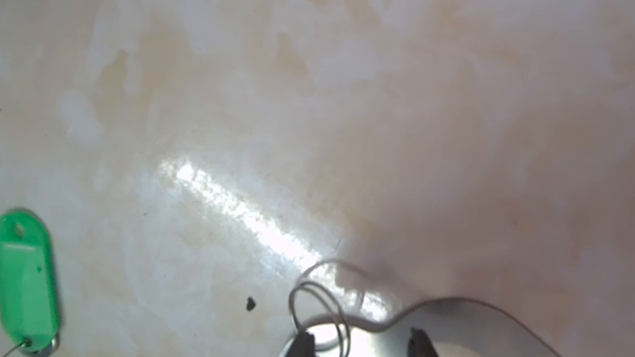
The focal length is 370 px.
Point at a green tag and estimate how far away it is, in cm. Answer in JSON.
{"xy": [23, 264], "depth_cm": 13.1}
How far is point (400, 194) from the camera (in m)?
0.104
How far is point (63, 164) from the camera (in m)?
0.123
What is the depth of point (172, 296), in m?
0.125
